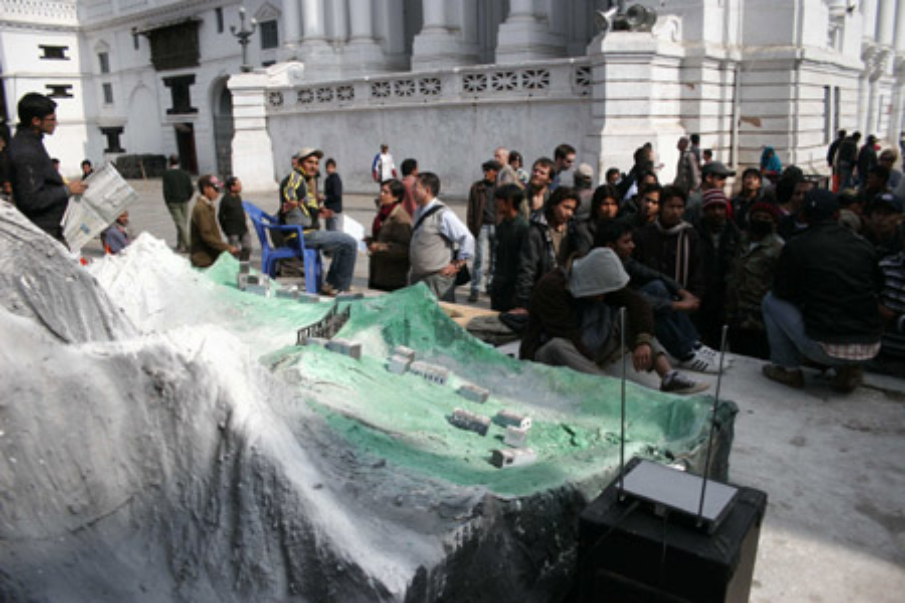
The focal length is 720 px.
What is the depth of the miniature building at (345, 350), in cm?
371.2
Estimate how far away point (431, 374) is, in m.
3.828
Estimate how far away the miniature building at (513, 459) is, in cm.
283.8
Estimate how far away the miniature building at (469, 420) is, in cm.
323.0
